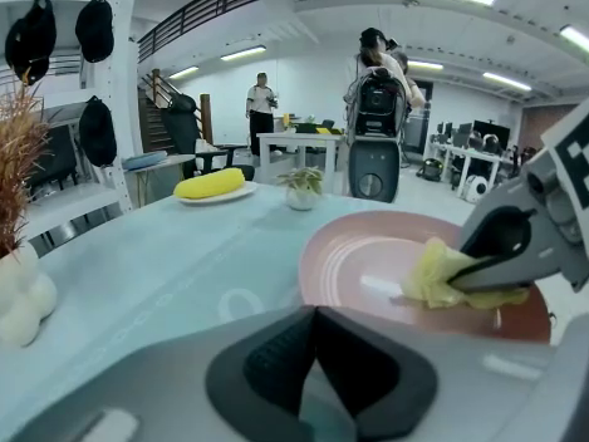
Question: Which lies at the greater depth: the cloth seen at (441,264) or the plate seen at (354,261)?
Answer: plate

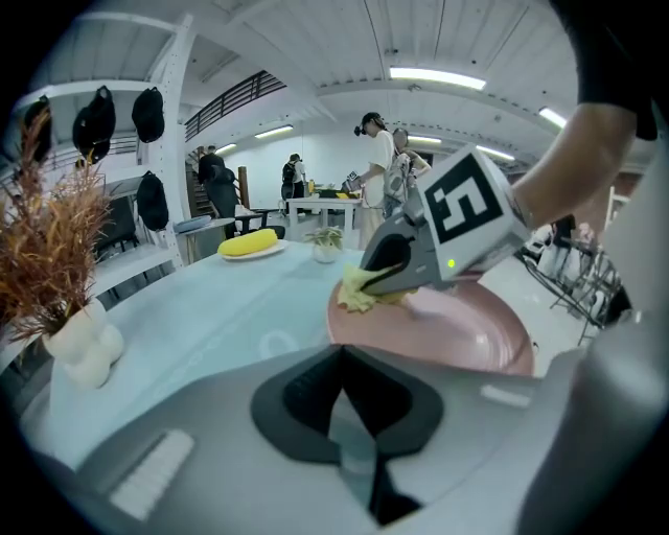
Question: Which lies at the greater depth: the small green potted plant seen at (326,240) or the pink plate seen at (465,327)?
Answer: small green potted plant

